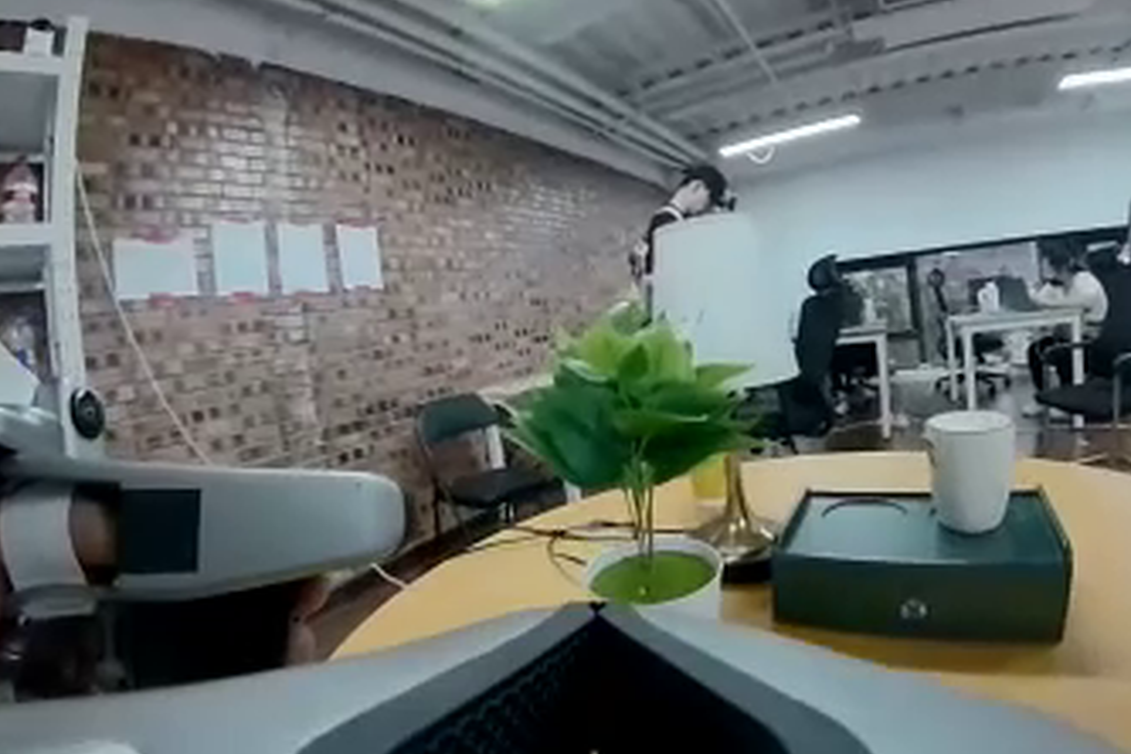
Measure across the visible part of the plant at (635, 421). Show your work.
Actual size ≈ 12.0 cm
Endpoints: (578, 488), (695, 351)
Apparent size = √((695 − 578)² + (488 − 351)²) = 180 px
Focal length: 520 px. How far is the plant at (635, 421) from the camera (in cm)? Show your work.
Depth = focal length × actual size ÷ apparent size = 520 × 12.0 ÷ 180 = 34.7 cm
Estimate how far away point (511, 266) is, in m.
3.250
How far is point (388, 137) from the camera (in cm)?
249.6
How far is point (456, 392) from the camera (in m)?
2.806
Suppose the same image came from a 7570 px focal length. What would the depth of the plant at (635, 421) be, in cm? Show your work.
Depth = focal length × actual size ÷ apparent size = 7570 × 12.0 ÷ 180 = 504.7 cm
